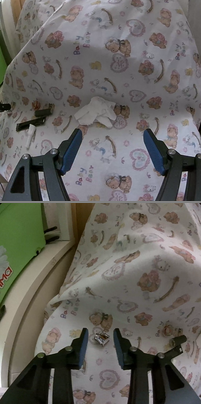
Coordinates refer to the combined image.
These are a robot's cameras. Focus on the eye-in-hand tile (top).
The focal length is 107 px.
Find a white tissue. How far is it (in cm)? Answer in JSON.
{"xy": [96, 113], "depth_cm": 18.9}
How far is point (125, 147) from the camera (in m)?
0.160
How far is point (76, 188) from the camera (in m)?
0.115
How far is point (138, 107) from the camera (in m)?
0.208
